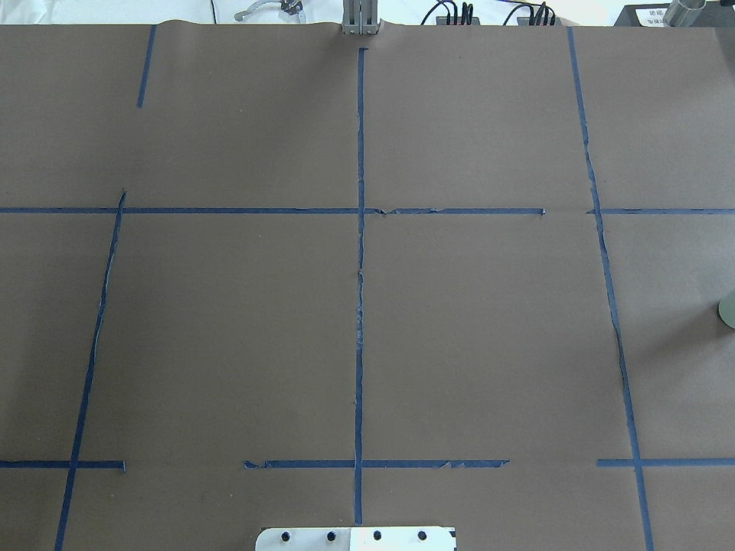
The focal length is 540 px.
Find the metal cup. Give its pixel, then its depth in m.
(677, 14), 1.077 m
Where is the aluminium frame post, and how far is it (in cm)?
(360, 16), 98.6 cm
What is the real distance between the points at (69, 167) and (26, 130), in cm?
11.4
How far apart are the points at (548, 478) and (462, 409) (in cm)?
15.0
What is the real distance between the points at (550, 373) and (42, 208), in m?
0.864
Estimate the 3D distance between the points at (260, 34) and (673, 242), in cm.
83.5
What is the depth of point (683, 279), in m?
0.859
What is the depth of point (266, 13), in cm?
119.8
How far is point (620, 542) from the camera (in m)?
0.725
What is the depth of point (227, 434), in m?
0.770
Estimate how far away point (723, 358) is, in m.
0.818
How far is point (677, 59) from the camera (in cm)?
102.2
